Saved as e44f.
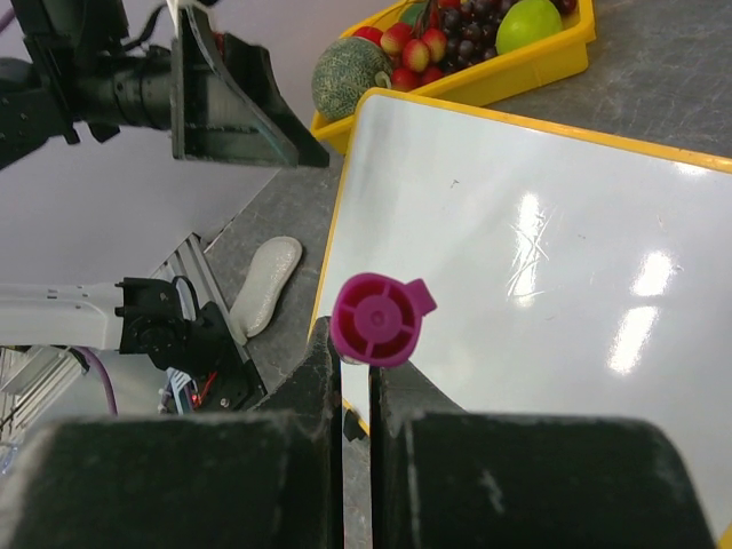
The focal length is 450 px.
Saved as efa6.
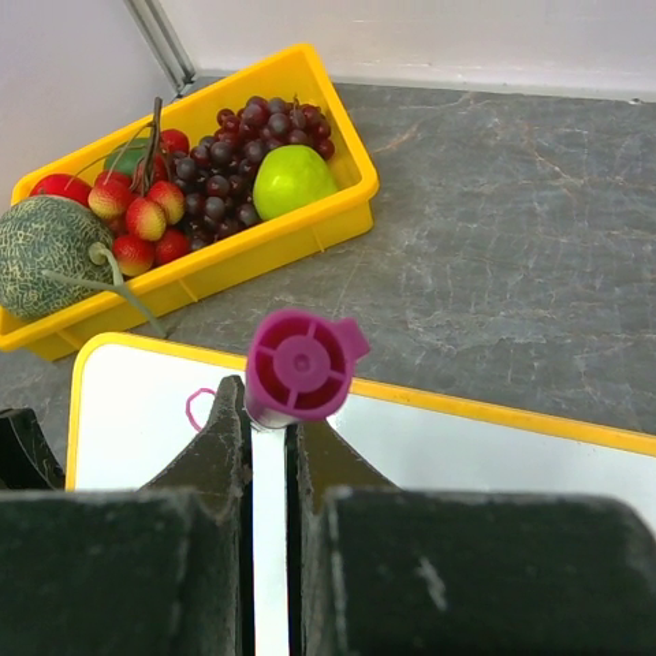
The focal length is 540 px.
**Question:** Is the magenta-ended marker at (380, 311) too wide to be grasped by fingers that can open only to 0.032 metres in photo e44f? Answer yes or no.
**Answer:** No

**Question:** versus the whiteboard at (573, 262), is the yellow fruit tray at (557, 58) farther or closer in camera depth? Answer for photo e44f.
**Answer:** farther

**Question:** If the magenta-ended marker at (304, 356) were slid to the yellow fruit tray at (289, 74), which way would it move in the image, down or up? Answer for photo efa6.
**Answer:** up

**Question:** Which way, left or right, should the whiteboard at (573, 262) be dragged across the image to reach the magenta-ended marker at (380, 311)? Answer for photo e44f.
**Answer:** left

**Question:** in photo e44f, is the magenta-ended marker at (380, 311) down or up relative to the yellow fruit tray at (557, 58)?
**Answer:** down

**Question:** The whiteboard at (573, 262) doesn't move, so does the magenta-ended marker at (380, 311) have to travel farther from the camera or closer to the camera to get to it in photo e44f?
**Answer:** farther

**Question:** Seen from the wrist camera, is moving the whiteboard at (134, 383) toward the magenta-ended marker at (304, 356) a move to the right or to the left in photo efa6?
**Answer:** right

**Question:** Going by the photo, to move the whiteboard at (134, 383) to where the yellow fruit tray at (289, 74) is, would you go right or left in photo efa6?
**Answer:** right

